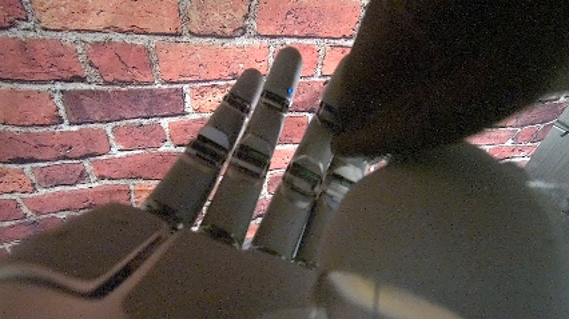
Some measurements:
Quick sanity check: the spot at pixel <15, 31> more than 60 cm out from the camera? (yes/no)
no
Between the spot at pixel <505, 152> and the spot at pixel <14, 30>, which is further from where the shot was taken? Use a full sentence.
Of the spot at pixel <14, 30> and the spot at pixel <505, 152>, the camera is farther from the spot at pixel <505, 152>.
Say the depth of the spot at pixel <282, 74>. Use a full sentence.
The photo places the spot at pixel <282, 74> at a depth of 13.2 cm.
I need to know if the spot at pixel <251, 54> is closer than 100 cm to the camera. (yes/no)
yes
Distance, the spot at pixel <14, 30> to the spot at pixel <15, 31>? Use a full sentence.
The spot at pixel <15, 31> lies at a distance from the spot at pixel <14, 30> of about 0.2 cm.
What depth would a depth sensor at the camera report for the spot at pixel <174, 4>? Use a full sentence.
The distance from the camera to the spot at pixel <174, 4> is 44.5 cm.
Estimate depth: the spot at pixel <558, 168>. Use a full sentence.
Along the camera's viewing axis, the spot at pixel <558, 168> is 173.3 cm out.
